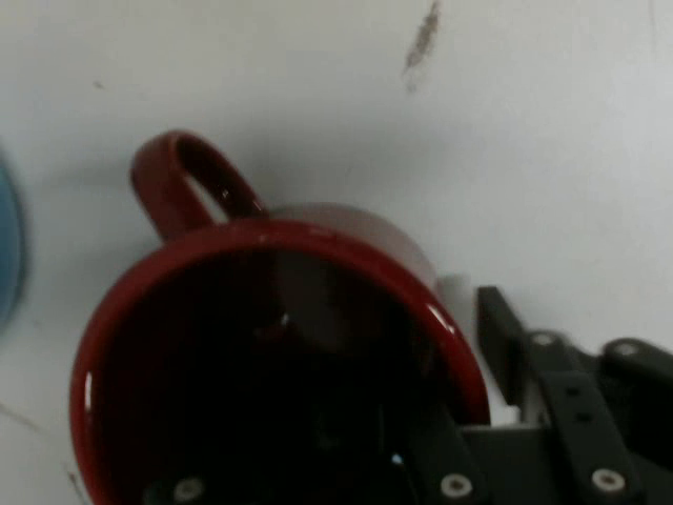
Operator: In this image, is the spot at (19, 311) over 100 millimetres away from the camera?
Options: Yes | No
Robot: Yes
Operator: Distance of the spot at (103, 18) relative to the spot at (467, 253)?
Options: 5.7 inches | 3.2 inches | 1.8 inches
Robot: 5.7 inches
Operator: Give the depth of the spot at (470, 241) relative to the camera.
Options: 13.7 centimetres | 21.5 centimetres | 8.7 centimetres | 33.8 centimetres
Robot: 21.5 centimetres
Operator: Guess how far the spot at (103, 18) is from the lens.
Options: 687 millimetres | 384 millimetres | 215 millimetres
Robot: 215 millimetres
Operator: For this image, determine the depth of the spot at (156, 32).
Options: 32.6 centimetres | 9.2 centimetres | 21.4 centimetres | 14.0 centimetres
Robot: 21.4 centimetres
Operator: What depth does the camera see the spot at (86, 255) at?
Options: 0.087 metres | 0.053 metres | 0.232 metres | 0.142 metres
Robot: 0.232 metres
